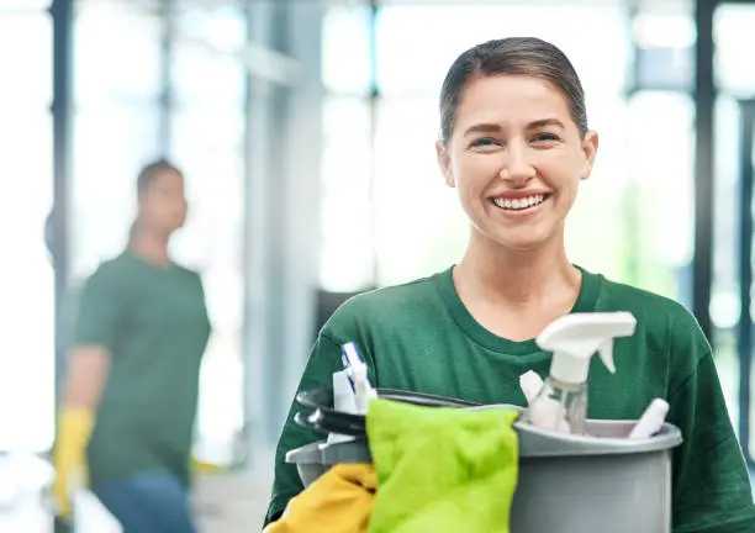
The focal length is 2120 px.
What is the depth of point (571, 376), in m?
1.948
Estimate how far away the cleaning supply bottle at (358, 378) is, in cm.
201.2
